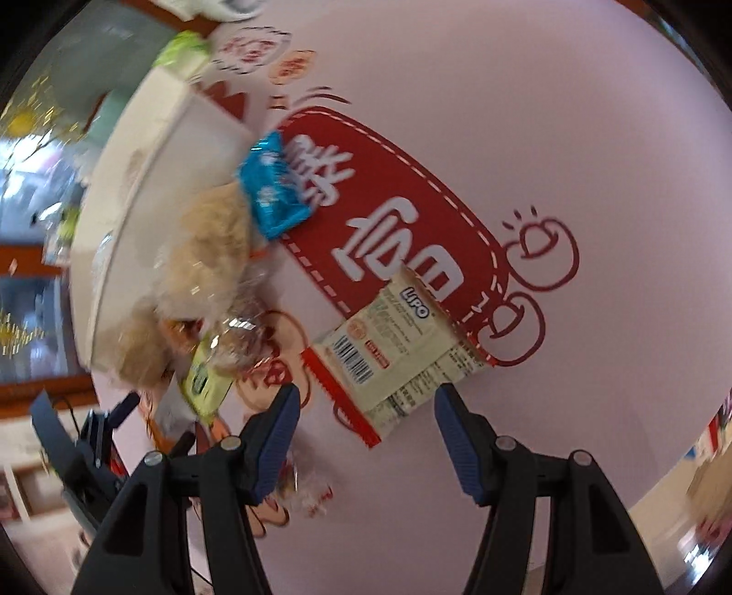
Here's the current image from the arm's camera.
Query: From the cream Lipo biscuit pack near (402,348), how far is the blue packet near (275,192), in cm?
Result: That's roughly 12.2 cm.
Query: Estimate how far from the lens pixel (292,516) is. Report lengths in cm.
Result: Maybe 18.6 cm.
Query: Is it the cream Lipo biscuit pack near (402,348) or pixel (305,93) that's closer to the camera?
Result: I'd say the cream Lipo biscuit pack near (402,348).
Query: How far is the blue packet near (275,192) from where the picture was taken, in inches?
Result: The blue packet near (275,192) sits about 6.2 in away.
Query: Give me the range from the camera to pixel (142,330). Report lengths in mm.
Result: It's about 194 mm away.
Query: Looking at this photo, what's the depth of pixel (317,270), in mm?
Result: Maybe 170 mm.
